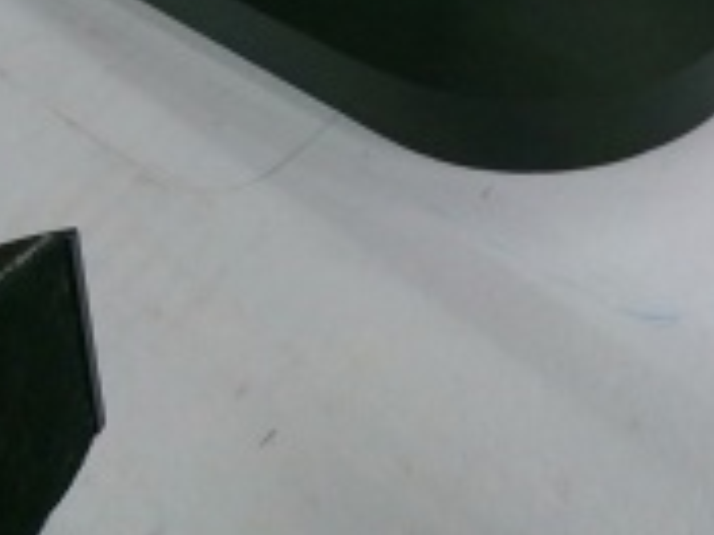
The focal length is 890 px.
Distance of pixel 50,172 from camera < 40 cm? Yes
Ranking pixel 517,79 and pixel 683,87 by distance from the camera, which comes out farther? pixel 517,79
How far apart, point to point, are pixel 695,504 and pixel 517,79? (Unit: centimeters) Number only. 13.4
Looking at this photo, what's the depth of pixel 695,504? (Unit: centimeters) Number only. 18.8
